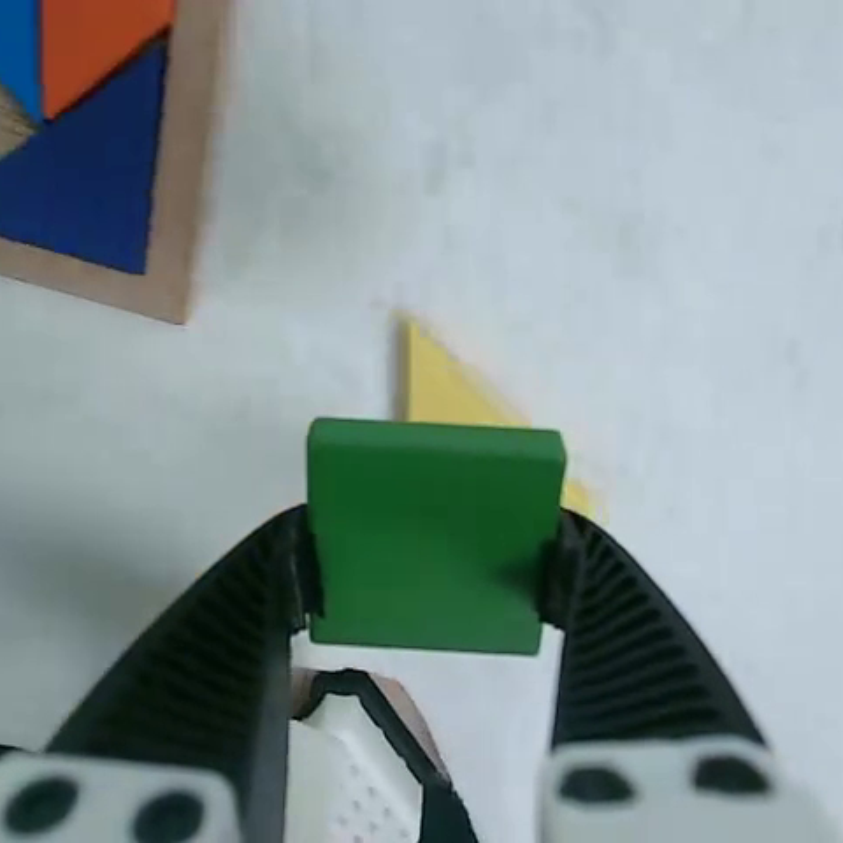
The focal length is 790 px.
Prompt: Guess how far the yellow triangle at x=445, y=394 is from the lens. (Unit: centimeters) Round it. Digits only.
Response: 19

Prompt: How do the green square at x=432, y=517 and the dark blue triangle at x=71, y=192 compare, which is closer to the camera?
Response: green square

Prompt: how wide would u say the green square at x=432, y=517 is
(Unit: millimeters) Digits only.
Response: 37

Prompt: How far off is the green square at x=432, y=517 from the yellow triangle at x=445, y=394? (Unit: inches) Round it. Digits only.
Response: 3

